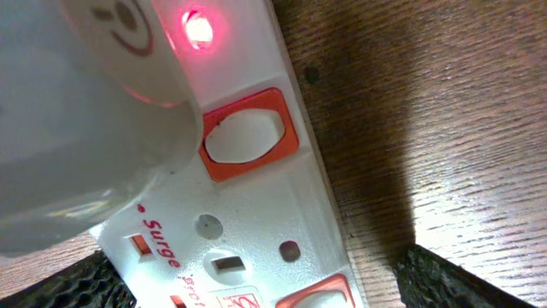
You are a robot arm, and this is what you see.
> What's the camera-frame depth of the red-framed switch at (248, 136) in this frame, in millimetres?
60 millimetres
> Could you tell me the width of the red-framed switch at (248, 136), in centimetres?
1.5 centimetres
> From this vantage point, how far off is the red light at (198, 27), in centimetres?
5.4 centimetres
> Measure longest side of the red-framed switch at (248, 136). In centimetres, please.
2.2 centimetres
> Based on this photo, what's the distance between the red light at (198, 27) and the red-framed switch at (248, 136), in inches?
0.9 inches
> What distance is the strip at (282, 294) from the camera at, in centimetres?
7.6 centimetres
